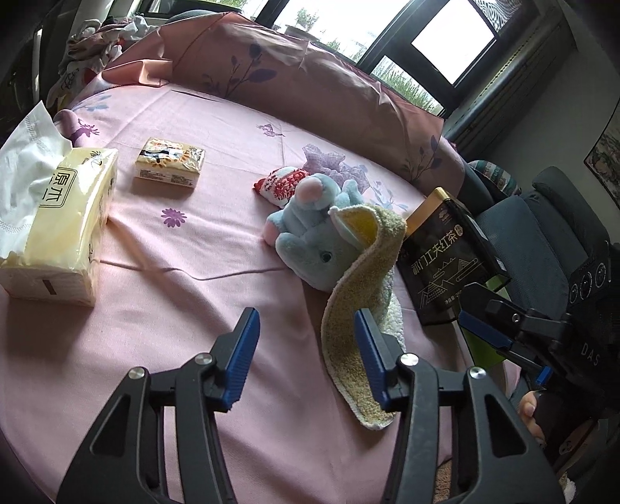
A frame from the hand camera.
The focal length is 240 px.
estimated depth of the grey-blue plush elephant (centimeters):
19
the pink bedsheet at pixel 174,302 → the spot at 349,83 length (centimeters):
63
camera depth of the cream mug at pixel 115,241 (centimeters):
not in frame
